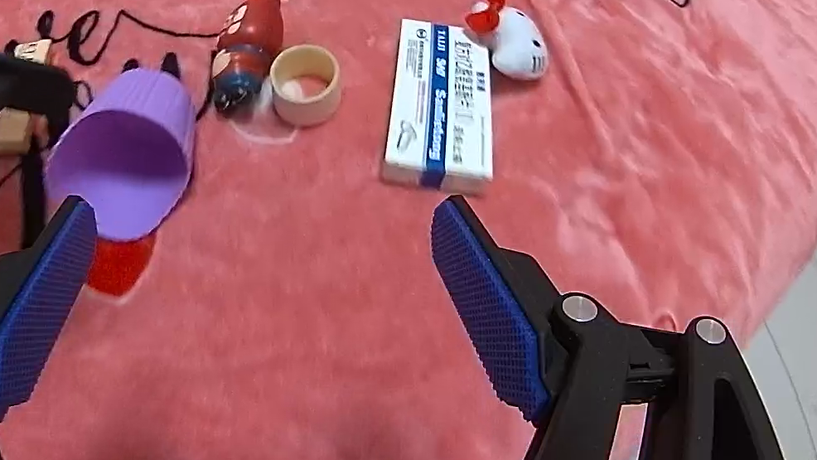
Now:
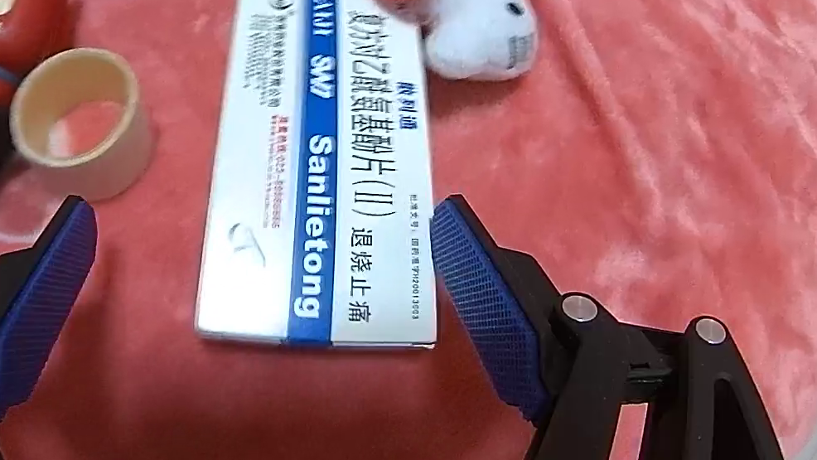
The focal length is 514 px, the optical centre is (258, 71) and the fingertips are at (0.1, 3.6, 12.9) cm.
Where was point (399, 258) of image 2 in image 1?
[474, 138]
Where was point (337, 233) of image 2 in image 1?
[447, 128]
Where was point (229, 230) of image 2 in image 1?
[400, 123]
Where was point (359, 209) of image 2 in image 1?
[457, 119]
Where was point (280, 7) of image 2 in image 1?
[421, 37]
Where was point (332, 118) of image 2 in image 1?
[446, 83]
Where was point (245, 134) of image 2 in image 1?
[406, 88]
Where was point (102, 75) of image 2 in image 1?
[319, 59]
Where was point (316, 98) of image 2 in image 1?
[438, 75]
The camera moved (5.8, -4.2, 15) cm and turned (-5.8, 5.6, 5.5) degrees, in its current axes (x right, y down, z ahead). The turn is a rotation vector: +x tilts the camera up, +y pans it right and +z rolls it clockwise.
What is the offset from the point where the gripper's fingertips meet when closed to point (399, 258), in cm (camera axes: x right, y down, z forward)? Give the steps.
Same point in image 1: (474, 138)
Lens distortion: significant, but it mostly cancels in the depth
Corrected for the turn = (474, 138) rotated by (5.8, -5.6, -5.5) degrees = (419, 66)
Shift in y = 66 - 258 = -192 px
Pixels from centre = 66 - 71 = -5 px
Depth = (focal length × move down - pixels from centre × move ahead) / shift = (514 × (-4.2) - (-5) × 15) / (-192) = (-2158.8 - (-75)) / (-192) = -2083.8 / (-192) = 10.9 cm
Right of the camera ≈ 3.2 cm
Down from the camera ≈ 4.2 cm
Offset = (right, down, depth) - fingertips = (3.2, 4.2, 10.9) - (0.1, 3.6, 12.9) = (3.1, 0.6, -2.0) cm
Would the fingertips close on that exact spot? maybe
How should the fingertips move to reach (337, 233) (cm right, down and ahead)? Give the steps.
Same point in image 1: (447, 128)
Lens distortion: small
Corrected for the turn = (447, 128) rotated by (5.8, -5.6, -5.5) degrees = (393, 59)
Shift in y = 59 - 233 = -174 px
Pixels from centre = 59 - 71 = -12 px
Depth = (focal length × move down - pixels from centre × move ahead) / shift = (514 × (-4.2) - (-12) × 15) / (-174) = (-2158.8 - (-180)) / (-174) = -1978.8 / (-174) = 11.4 cm
Right of the camera ≈ 1.8 cm
Down from the camera ≈ 3.8 cm
Offset = (right, down, depth) - fingertips = (1.8, 3.8, 11.4) - (0.1, 3.6, 12.9) = (1.7, 0.2, -1.5) cm
Would the fingertips close on that exact spot? yes
